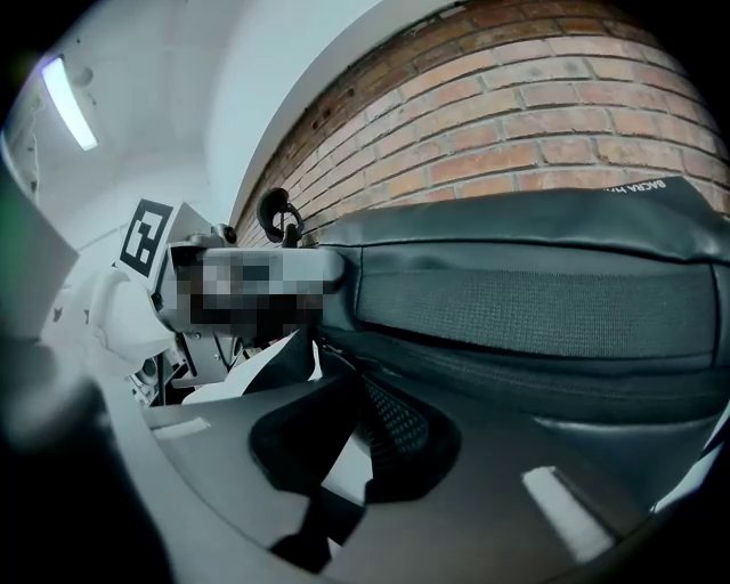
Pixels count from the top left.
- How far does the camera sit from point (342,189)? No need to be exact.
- about 53 centimeters
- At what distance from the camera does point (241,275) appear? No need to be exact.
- about 10 centimeters
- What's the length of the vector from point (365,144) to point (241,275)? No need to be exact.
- about 51 centimeters
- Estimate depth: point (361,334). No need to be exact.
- about 12 centimeters
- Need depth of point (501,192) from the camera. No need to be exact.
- about 26 centimeters
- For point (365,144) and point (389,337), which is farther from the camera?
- point (365,144)
